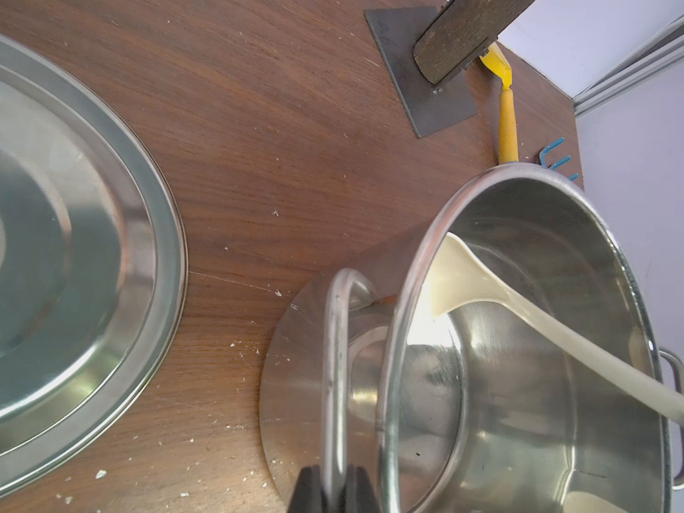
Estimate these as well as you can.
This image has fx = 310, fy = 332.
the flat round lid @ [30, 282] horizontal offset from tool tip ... Left: 18.2 centimeters
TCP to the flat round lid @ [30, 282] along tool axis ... 10.7 centimeters
